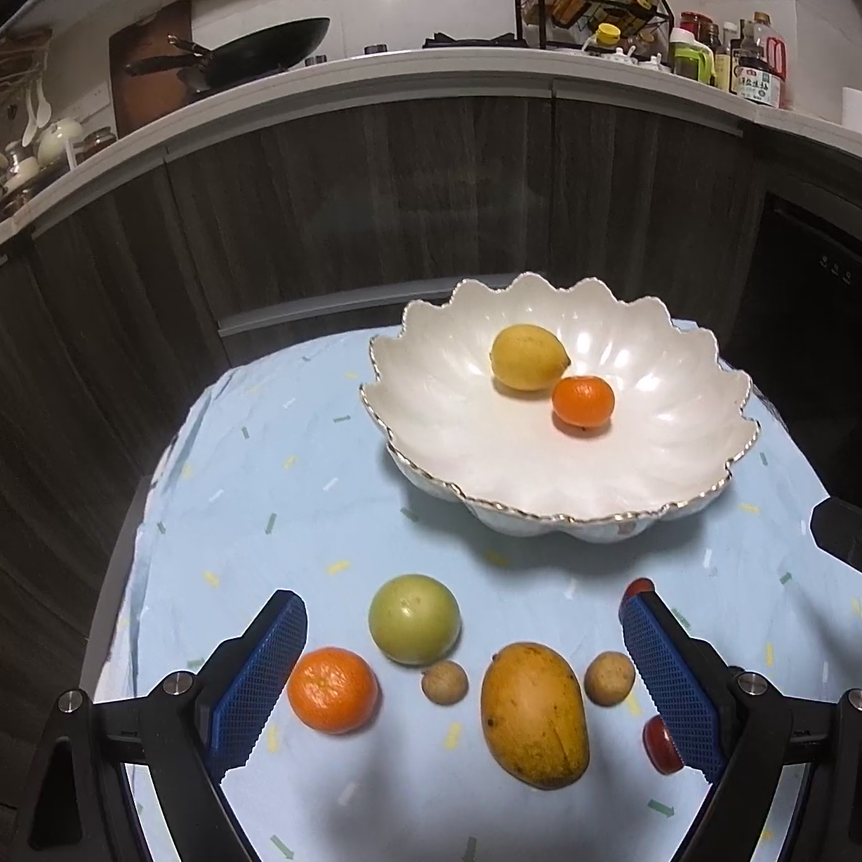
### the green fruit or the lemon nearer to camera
the green fruit

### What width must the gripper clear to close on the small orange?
approximately 47 mm

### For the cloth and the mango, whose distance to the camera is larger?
the cloth

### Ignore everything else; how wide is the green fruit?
approximately 47 mm

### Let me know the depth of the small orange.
approximately 297 mm

